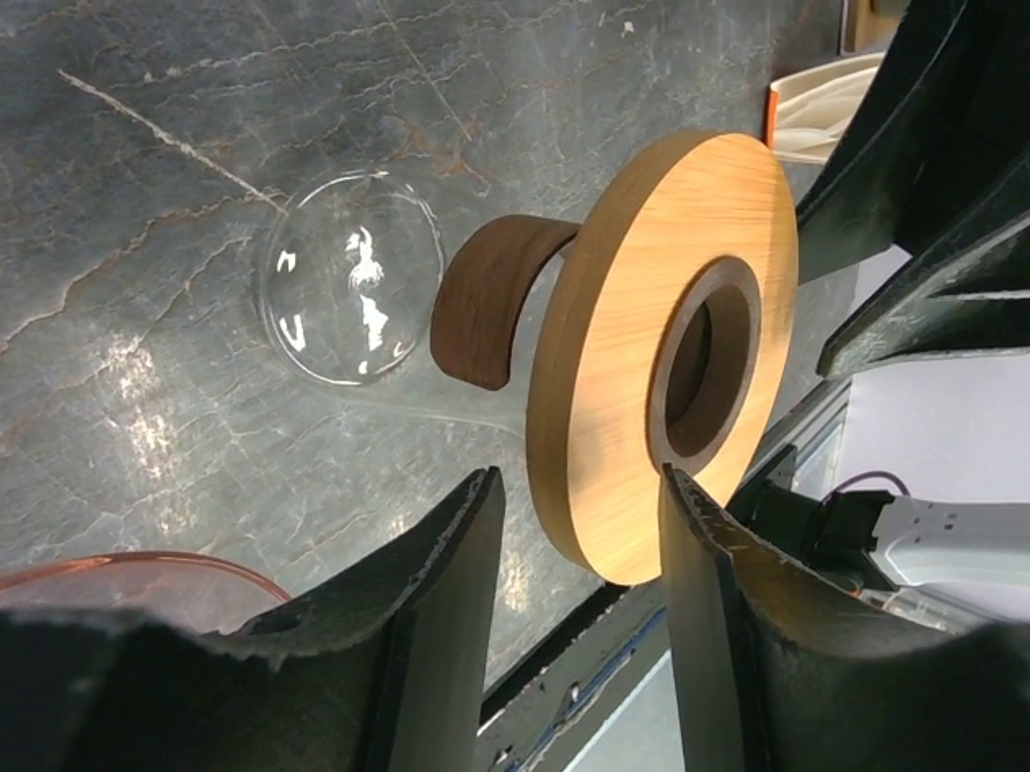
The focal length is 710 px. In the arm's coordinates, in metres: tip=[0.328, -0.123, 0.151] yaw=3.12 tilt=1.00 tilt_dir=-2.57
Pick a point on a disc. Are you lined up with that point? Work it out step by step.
Disc: pixel (664, 341)
Where the gripper would land if it went straight down: (575, 479)
Error right in the picture: about 0.030 m
Error up in the picture: about 0.024 m
Picture right, in the arm's axes = (cos(yaw), sin(yaw)) = (cos(3.12), sin(3.12)) = (-1.000, 0.022)
Picture up, in the arm's axes = (-sin(yaw), cos(yaw)) = (-0.022, -1.000)
Move = error right * picture right + error up * picture up = 0.030 * (-1.000, 0.022) + 0.024 * (-0.022, -1.000) = (-0.031, -0.023) m
New position = tip + move = (0.328, -0.123) + (-0.031, -0.023) = (0.297, -0.146) m
Length of the move = sqrt((-0.031)^2 + (-0.023)^2) = 0.039 m
Lined up (within 0.02 m)? 0.039 >= 0.02, so no
